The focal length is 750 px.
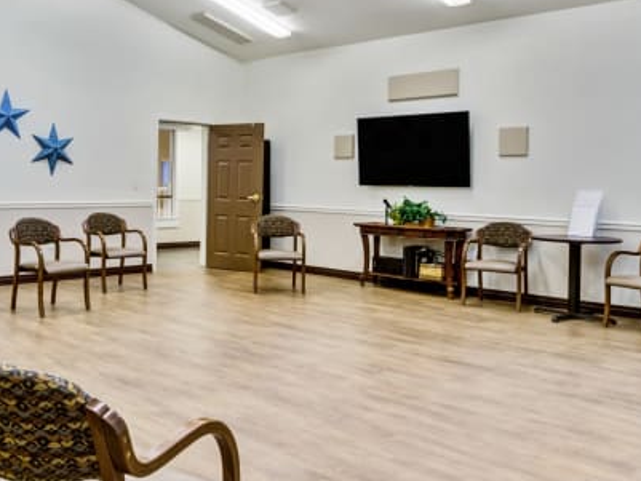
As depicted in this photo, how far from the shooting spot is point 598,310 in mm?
7393

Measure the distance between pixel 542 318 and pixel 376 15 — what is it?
361 cm

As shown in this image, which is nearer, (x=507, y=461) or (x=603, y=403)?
(x=507, y=461)

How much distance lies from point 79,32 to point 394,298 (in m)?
4.69

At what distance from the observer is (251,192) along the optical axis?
31.6 ft

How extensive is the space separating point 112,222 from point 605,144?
4.92m

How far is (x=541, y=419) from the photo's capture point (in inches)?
164

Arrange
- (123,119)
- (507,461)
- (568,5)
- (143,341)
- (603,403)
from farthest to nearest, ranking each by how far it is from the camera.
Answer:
(123,119)
(568,5)
(143,341)
(603,403)
(507,461)

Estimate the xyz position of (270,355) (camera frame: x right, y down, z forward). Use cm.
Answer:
(-37, 80, 533)

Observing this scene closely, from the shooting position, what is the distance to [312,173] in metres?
9.69

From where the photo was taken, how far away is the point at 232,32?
9.27 m

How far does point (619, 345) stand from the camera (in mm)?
6077

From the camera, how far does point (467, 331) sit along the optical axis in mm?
6430

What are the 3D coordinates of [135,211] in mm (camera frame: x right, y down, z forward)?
(-2327, -365, 9086)

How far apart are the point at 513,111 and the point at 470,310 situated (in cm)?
210

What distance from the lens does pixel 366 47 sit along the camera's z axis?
9.06 metres

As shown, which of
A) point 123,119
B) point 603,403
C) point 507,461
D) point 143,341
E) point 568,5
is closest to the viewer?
point 507,461

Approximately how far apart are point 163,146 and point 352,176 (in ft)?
14.3

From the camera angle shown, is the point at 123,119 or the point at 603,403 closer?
the point at 603,403

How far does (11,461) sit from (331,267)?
809 cm

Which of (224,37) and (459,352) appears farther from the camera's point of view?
(224,37)

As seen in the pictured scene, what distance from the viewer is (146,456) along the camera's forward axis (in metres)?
1.66

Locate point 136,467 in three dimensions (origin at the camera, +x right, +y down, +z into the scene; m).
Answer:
(-0.38, 0.46, 1.54)
